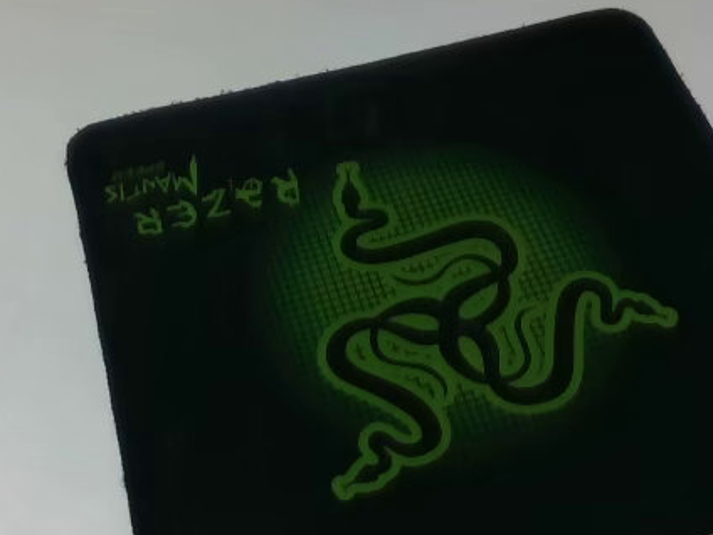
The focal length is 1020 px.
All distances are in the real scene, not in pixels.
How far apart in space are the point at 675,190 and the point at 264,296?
0.180m

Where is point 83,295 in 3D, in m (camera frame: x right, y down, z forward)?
(-0.112, 0.011, 0.414)

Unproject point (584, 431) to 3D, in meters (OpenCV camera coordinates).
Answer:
(0.084, 0.061, 0.379)

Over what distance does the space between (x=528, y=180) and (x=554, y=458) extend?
0.128 metres

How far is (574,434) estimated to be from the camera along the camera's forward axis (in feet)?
1.240

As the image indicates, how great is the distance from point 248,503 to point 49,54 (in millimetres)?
247

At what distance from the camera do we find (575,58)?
48.4cm

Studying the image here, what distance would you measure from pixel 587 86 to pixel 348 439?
206 mm

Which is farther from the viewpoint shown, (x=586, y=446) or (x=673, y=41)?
(x=673, y=41)

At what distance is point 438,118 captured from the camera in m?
0.463

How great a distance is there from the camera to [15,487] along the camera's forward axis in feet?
1.208

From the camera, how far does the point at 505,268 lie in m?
0.418

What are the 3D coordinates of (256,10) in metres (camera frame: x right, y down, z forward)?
(-0.049, -0.125, 0.501)

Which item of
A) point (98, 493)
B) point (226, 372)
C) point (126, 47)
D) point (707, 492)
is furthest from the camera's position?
point (126, 47)

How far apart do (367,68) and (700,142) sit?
152mm

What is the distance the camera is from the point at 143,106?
466 millimetres

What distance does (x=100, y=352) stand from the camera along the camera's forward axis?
0.399 metres

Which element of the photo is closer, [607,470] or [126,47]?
[607,470]

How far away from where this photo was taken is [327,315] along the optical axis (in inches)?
15.98

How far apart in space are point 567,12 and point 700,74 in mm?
69

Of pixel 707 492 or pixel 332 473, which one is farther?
pixel 332 473

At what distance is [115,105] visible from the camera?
1.535 ft

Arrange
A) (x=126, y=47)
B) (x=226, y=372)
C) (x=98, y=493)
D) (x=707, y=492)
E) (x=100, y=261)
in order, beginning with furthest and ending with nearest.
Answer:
(x=126, y=47), (x=100, y=261), (x=226, y=372), (x=98, y=493), (x=707, y=492)
